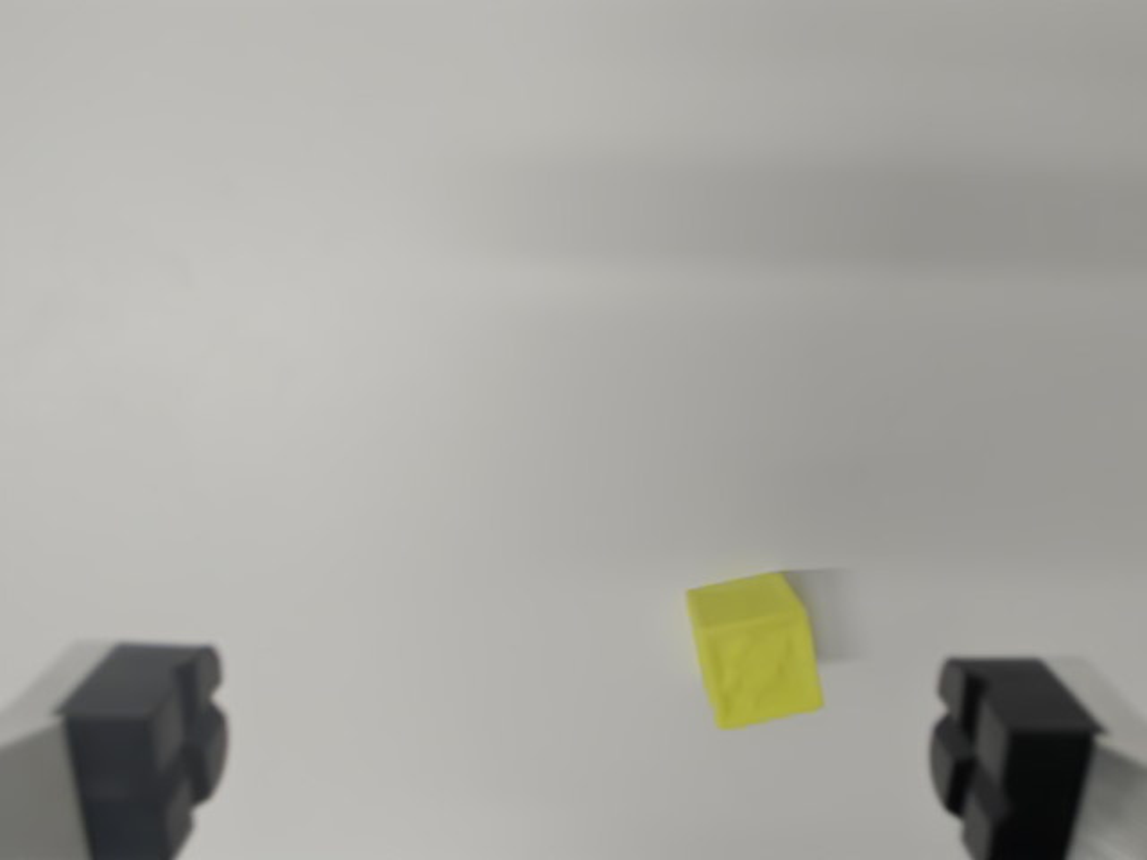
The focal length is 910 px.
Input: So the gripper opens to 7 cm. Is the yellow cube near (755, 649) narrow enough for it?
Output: Yes.
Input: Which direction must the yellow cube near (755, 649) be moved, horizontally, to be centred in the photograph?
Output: Left.
